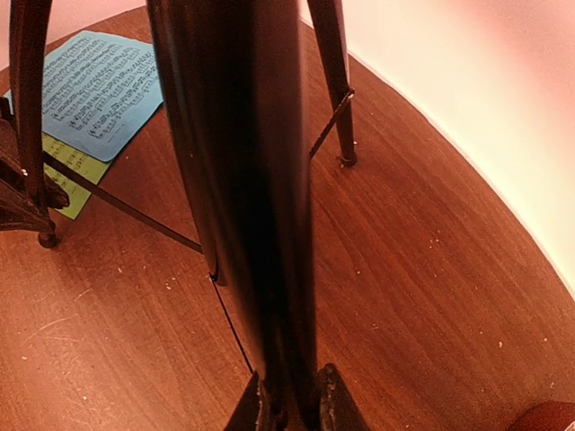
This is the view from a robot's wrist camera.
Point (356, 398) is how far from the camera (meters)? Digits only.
0.213
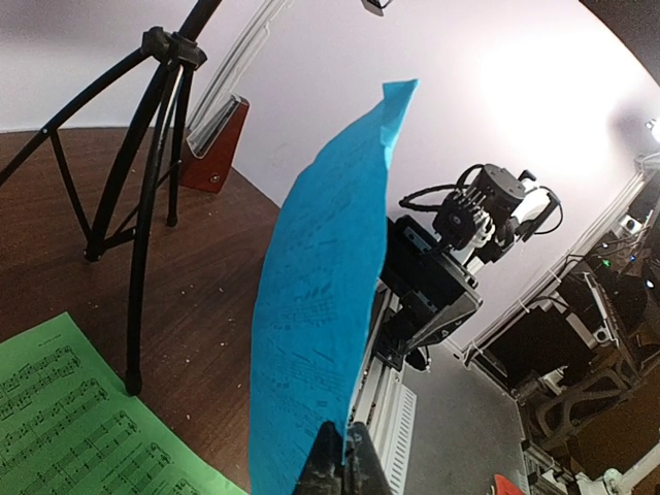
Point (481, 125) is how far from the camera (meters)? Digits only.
0.740
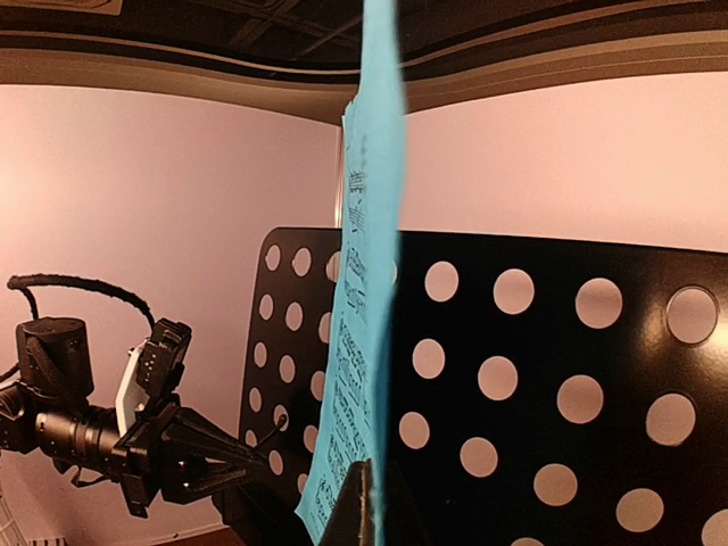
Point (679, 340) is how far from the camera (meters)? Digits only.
0.115
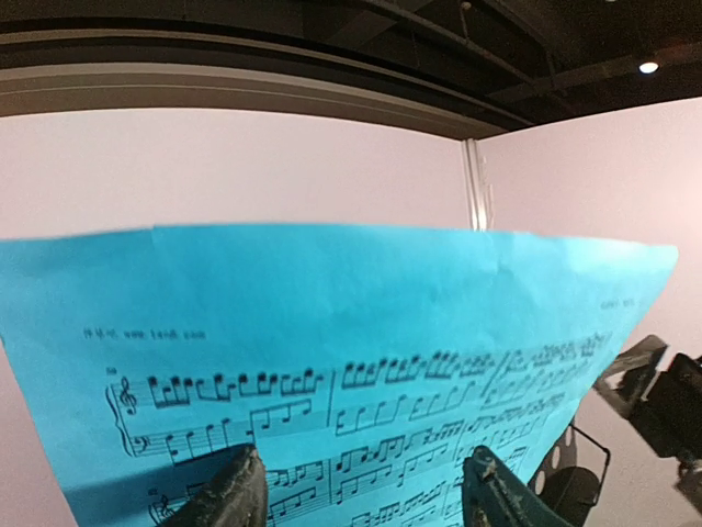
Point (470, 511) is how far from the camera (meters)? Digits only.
0.084
